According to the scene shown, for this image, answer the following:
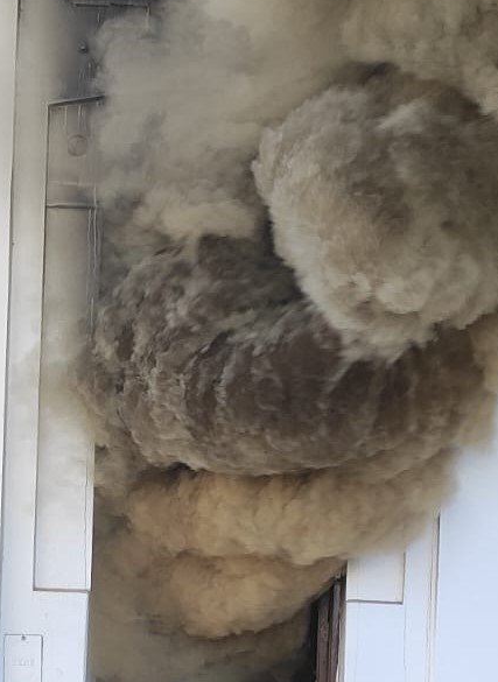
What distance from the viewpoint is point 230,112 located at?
6151 millimetres

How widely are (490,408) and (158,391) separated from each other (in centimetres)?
167

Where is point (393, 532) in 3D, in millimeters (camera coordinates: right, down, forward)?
(729, 962, 6026)

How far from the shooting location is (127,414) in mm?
5906

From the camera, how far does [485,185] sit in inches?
219

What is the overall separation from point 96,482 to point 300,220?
1.71 meters

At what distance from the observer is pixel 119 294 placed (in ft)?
19.9

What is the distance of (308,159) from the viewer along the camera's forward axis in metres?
5.55

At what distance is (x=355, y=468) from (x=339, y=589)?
0.80 metres

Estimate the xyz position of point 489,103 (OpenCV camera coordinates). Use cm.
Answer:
(108, -106, 552)

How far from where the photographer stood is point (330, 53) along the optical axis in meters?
6.04

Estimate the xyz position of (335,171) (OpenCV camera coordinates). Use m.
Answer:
(0.38, -0.74, 5.45)

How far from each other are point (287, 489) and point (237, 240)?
1.25 metres

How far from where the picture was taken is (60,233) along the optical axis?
6297 mm

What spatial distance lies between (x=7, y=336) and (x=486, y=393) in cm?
243

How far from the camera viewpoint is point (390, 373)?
5710 millimetres

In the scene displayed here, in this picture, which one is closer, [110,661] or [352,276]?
[352,276]

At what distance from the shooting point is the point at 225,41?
6.22m

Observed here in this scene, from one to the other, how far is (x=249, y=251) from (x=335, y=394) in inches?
35.2

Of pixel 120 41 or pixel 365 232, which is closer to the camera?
pixel 365 232
